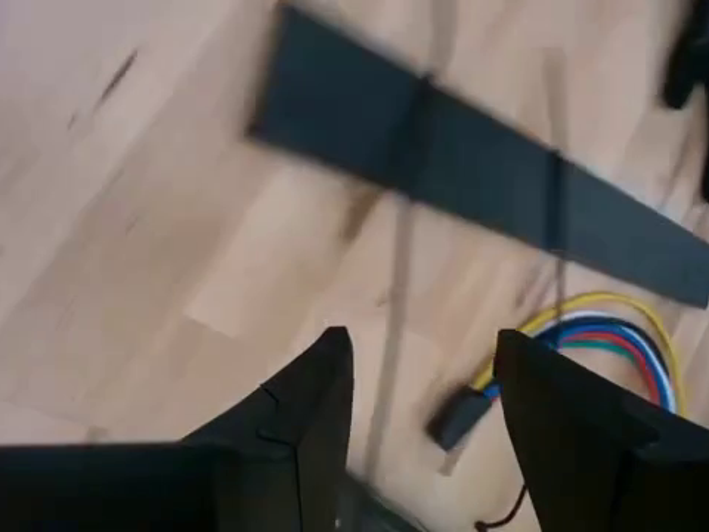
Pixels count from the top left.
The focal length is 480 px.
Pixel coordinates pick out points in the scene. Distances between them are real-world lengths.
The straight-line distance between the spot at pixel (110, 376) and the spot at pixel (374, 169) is 4.9 inches.
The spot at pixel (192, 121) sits 6.5 inches from the camera.
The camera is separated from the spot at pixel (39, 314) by 6.0 inches.
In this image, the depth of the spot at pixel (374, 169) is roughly 7.9 inches.
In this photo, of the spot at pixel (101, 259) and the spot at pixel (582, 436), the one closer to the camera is the spot at pixel (582, 436).
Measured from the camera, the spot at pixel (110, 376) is 6.6 inches away.
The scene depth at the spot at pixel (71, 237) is 6.1 inches.
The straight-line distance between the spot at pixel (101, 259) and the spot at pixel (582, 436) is 5.9 inches.
